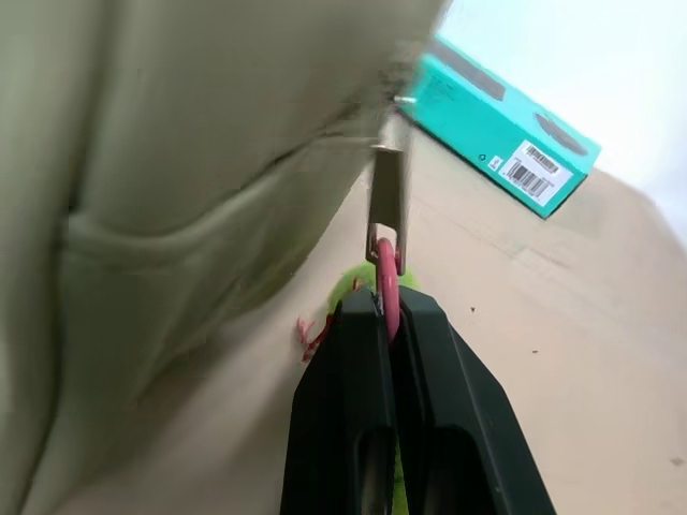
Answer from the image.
Depth check: which is nearer the camera, the pink clasp @ column 386, row 268 or the green plush keychain @ column 352, row 278?
pink clasp
Please report the distance between the lens and pixel column 532, row 105. Give it in centimeters. Number only.
44.7
Is pixel column 32, row 475 nearer the camera than pixel column 227, row 356, or is it the reverse?
pixel column 32, row 475
Please report the distance between the lens and pixel column 267, row 312. Give it in centimeters. Number only.
15.7
Pixel column 378, row 323 — depth in centimeters? Number only.
7.5
How far away does pixel column 443, row 136 sit from the point where this was shot in centimeters? Number only.
37.4
How far into the scene is pixel column 436, row 363, counting from the camera in centimeters? Number only.
6.8
